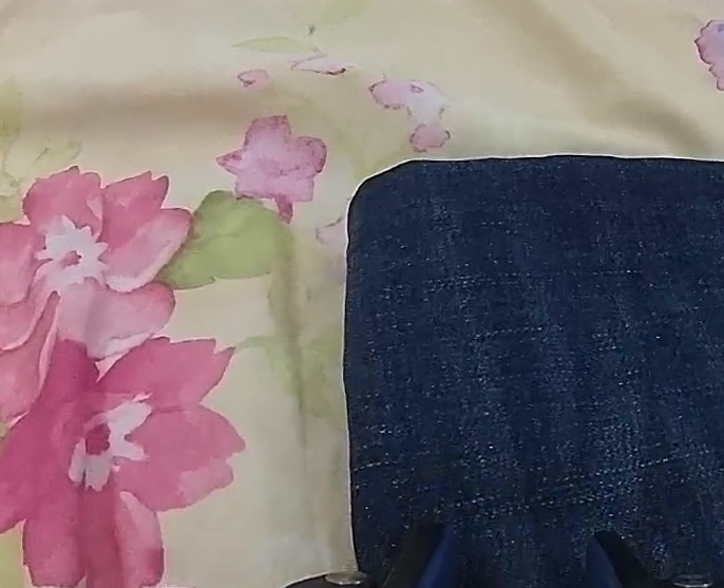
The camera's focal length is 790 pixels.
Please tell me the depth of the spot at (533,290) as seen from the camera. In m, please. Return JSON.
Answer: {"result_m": 0.173}
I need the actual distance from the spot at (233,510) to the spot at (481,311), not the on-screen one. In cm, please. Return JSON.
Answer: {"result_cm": 7.0}
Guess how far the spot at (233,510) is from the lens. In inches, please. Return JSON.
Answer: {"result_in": 6.6}
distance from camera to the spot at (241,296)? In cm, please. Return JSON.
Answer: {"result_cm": 20.7}
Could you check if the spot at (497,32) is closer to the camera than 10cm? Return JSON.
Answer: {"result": false}
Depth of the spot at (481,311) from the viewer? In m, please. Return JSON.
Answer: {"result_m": 0.169}
